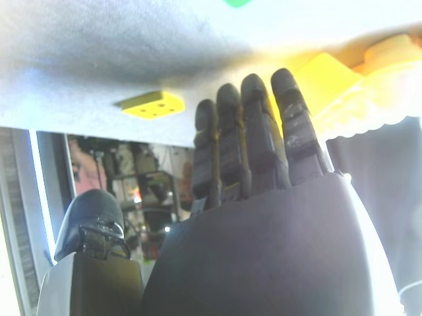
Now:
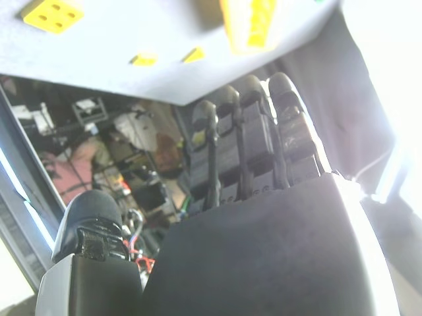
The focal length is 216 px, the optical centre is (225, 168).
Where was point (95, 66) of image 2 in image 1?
[166, 131]
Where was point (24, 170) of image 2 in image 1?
[58, 205]
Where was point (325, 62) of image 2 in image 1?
[380, 152]
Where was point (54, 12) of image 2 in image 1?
[157, 107]
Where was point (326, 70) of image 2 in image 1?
[380, 159]
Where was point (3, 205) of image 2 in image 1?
[27, 246]
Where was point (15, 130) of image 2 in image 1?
[61, 161]
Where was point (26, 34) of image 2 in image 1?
[116, 113]
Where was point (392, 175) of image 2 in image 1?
out of view
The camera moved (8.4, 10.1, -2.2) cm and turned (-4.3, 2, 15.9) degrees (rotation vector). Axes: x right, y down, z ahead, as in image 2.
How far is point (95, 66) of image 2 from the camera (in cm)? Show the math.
Same point in image 1: (166, 131)
Lens distortion: small
Corrected for the turn = (166, 131) rotated by (4.3, -2, -15.9) degrees = (147, 133)
Shift in y = 133 - 66 = 67 px
Pixels from centre = 133 - 168 = -35 px
Depth = (focal length × move down - pixels from centre × move ahead) / shift = (216 × 10.1 - (-35) × (-2.2)) / 67 = (2181.6 - 77) / 67 = 2104.6 / 67 = 31.4 cm
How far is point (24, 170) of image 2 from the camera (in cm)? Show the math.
Same point in image 1: (58, 205)
Lens distortion: small
Corrected for the turn = (58, 205) rotated by (4.3, -2, -15.9) degrees = (64, 235)
Shift in y = 235 - 170 = 65 px
Pixels from centre = 235 - 168 = 67 px
Depth = (focal length × move down - pixels from centre × move ahead) / shift = (216 × 10.1 - 67 × (-2.2)) / 65 = (2181.6 - (-147.4)) / 65 = 2329 / 65 = 35.8 cm
